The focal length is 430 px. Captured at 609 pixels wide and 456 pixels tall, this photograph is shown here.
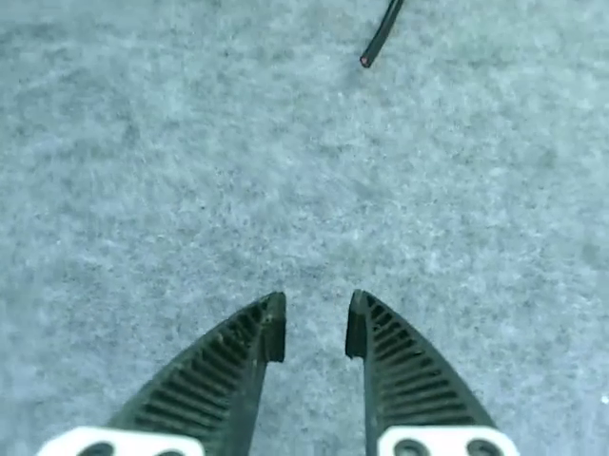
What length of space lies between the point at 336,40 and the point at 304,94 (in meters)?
0.030

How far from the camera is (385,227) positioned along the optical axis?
0.172 m

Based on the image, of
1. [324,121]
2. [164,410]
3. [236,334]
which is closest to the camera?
[164,410]

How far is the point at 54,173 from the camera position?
0.174 m

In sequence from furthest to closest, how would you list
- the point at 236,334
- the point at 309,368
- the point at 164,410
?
the point at 309,368
the point at 236,334
the point at 164,410

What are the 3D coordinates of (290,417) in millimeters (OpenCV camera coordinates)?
(-8, 69, 156)

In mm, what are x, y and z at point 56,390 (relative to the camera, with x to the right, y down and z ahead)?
(-93, 59, 156)

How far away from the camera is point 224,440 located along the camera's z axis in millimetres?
81

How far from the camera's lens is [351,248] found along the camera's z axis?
170 millimetres

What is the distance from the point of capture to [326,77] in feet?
0.609

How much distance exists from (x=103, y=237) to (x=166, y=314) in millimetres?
40

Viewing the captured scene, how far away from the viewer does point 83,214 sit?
17.1 centimetres

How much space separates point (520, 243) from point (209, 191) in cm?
12.6

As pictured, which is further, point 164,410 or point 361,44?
point 361,44

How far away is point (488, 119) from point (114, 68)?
0.528 ft

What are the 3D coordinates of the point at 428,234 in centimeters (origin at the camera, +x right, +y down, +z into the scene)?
(4.6, 0.2, 17.2)

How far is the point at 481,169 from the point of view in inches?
7.01

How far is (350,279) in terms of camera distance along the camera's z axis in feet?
0.550

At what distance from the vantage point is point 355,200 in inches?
6.86

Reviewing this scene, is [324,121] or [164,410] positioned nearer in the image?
[164,410]

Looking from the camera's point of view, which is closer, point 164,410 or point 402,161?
point 164,410

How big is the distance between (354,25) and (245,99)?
0.060 m

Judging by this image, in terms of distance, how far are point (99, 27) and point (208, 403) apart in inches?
6.90
